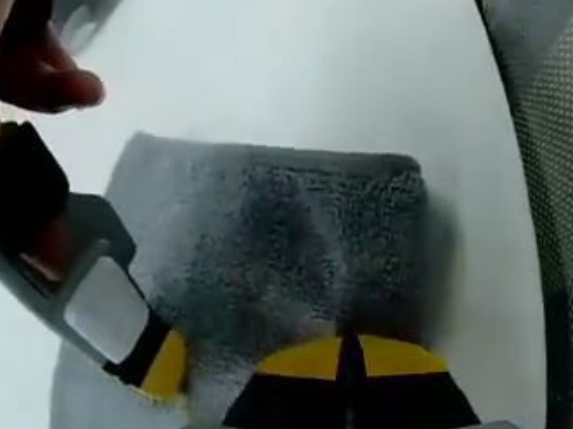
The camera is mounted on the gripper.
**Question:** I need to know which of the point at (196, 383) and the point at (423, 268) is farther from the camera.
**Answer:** The point at (196, 383) is the more distant one.

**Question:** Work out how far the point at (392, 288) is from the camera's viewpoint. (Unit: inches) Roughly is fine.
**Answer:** The camera is 5 in from the point at (392, 288).

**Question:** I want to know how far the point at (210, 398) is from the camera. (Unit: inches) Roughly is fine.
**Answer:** 6 in from the camera.

